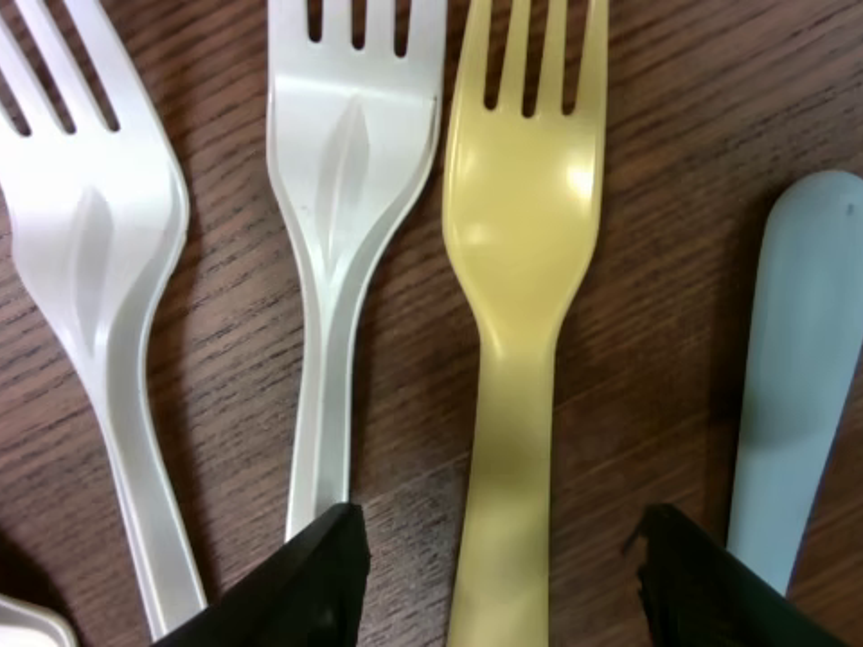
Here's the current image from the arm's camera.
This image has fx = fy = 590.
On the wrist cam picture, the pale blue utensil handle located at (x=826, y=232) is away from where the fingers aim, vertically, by 0.043 metres up.
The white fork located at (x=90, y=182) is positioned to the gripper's left.
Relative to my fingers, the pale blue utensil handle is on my right.
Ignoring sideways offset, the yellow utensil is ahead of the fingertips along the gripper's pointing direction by 0.024 metres.
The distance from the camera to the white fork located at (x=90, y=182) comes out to 0.088 metres.
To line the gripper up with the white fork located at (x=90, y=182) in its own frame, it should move 0.063 metres left and 0.053 metres up.
